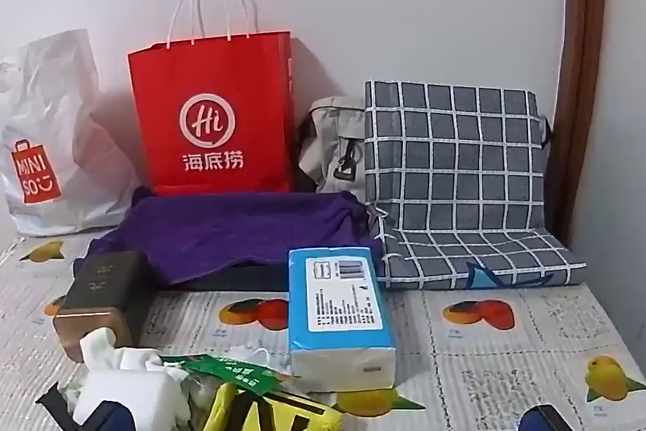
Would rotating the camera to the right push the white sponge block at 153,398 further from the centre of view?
yes
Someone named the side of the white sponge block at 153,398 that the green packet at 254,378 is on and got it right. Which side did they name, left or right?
right
